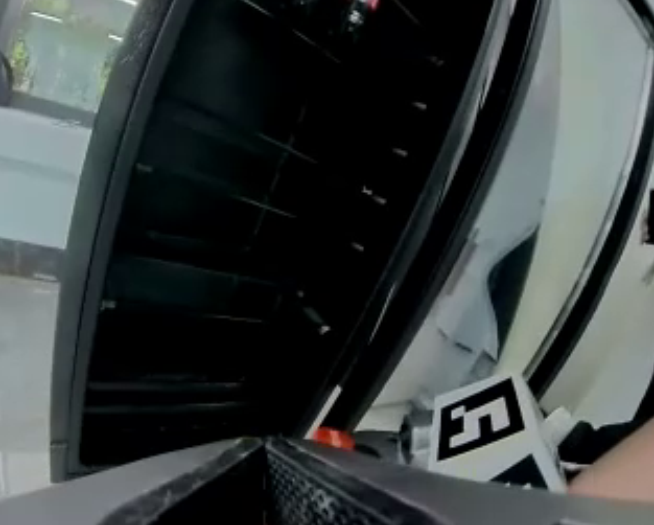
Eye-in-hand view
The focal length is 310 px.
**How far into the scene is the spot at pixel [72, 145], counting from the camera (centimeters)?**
about 55.6 cm

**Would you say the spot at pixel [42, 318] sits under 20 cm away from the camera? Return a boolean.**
false

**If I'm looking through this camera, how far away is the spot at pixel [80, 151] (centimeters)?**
about 57.0 cm

